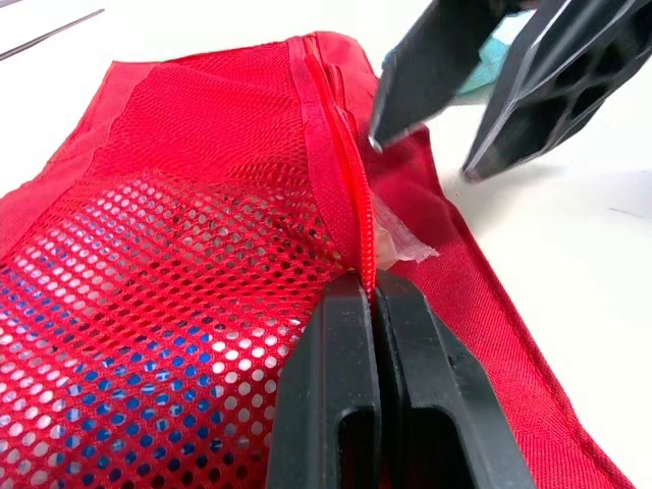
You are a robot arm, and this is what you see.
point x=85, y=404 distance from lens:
8.5 cm
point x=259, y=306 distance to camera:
9.9 cm
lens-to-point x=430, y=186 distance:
15.4 cm
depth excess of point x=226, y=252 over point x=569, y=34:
3.8 cm
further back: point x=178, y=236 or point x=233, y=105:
point x=233, y=105
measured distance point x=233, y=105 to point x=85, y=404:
12.8 cm
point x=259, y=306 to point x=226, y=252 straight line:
2.8 cm
